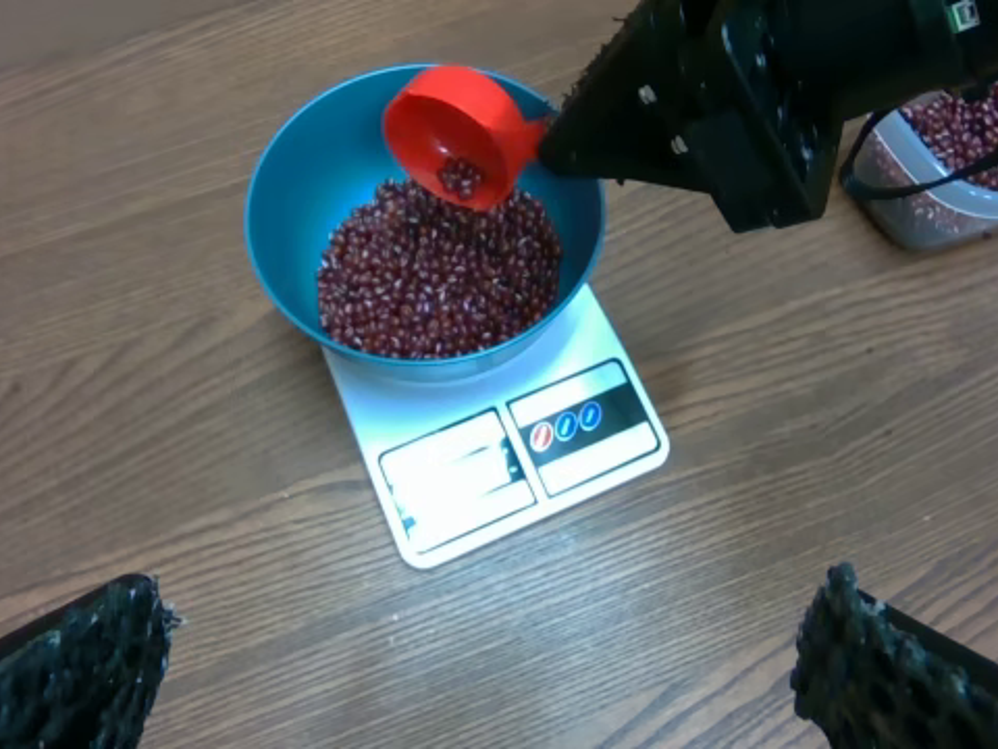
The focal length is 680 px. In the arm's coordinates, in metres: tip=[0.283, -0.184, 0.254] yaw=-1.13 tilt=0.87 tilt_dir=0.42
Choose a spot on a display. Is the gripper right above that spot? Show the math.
Display: pixel (450, 473)
Spot straight below the gripper: (480, 659)
Error right in the image: about -0.018 m
Error up in the image: about 0.089 m
Image right, in the arm's axes = (cos(yaw), sin(yaw)) = (cos(-1.13), sin(-1.13)) = (0.427, -0.904)
Image up, in the arm's axes = (-sin(yaw), cos(yaw)) = (0.904, 0.427)
Move = error right * image right + error up * image up = -0.018 * (0.427, -0.904) + 0.089 * (0.904, 0.427) = (0.073, 0.054) m
Target = tip + move = (0.283, -0.184) + (0.073, 0.054) = (0.356, -0.130) m
Length of the move = sqrt(0.073^2 + 0.054^2) = 0.091 m
Lined up (within 0.02 m)? 0.091 >= 0.02, so no
